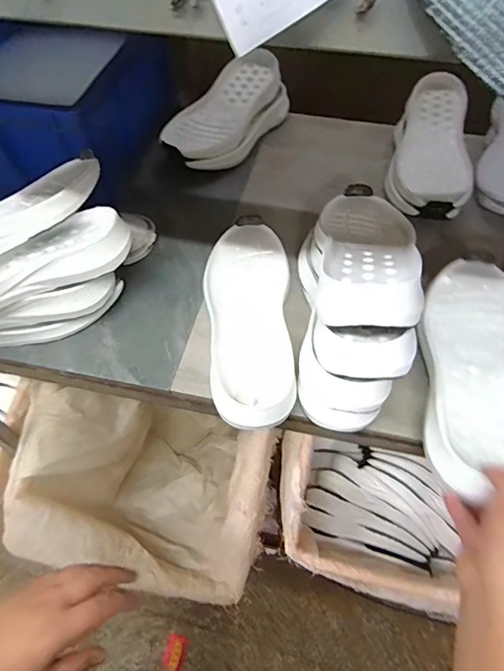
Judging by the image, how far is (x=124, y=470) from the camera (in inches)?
40.13

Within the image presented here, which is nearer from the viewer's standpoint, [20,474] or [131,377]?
[131,377]

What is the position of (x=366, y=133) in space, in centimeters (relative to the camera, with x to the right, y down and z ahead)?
(20.8, -36.7, 78.6)

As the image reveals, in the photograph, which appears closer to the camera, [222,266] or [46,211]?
[46,211]

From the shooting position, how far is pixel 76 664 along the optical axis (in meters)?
0.359

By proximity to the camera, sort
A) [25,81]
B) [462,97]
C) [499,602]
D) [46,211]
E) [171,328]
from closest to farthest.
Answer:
[499,602]
[46,211]
[171,328]
[462,97]
[25,81]

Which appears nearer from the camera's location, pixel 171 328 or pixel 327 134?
pixel 171 328

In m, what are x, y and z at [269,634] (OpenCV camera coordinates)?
(0.045, 0.775, 1.125)

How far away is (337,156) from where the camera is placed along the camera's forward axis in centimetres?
75.5

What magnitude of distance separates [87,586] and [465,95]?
86.1cm

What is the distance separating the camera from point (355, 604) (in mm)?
1158

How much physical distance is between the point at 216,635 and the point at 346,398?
1020 millimetres

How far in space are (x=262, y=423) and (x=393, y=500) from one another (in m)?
0.660

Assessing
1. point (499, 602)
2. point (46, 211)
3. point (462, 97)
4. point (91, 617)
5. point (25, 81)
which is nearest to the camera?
point (499, 602)

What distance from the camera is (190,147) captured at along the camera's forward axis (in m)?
0.685

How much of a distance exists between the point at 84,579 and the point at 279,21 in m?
0.432

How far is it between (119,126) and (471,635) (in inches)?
27.53

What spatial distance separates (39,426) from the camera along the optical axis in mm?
830

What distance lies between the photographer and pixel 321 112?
0.822m

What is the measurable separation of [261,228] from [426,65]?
0.436m

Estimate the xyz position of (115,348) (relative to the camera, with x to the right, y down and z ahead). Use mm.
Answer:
(-163, 15, 519)

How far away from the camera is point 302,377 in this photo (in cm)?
44.3

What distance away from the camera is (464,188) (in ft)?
2.034
